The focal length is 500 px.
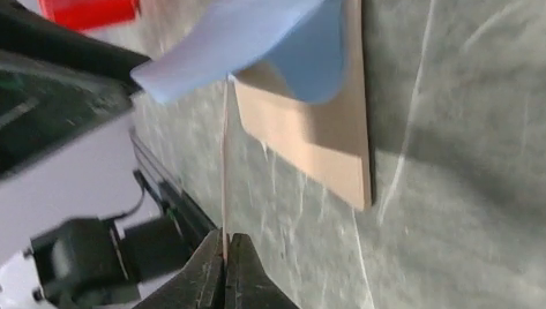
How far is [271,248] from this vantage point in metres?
0.304

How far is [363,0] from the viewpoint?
0.497ft

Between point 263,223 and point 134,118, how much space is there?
1.478 ft

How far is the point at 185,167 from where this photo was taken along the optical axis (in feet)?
1.549

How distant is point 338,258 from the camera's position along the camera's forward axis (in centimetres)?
22.1

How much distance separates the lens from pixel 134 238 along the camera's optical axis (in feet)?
1.599

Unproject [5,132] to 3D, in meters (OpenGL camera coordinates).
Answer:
(-0.125, 0.010, -0.227)

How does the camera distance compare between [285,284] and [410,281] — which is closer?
[410,281]

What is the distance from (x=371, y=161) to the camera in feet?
0.570

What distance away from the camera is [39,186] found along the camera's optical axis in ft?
2.364

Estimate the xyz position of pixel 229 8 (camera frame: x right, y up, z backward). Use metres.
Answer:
(-0.017, 0.054, -0.188)

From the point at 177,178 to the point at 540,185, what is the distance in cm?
44.3

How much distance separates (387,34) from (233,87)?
14.4cm

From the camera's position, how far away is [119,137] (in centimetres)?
76.6

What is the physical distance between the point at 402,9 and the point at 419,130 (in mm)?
34

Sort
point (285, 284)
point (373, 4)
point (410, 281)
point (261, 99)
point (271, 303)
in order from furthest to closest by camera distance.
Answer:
1. point (285, 284)
2. point (261, 99)
3. point (410, 281)
4. point (373, 4)
5. point (271, 303)

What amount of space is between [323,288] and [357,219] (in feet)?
0.222

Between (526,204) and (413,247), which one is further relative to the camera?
(413,247)

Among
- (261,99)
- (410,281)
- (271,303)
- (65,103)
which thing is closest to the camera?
(271,303)

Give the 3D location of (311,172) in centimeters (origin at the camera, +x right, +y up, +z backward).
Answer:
(1.6, -0.8, -21.4)

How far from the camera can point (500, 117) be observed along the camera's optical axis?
118 millimetres

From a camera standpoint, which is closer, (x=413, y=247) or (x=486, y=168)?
(x=486, y=168)

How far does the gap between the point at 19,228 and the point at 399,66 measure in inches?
28.21
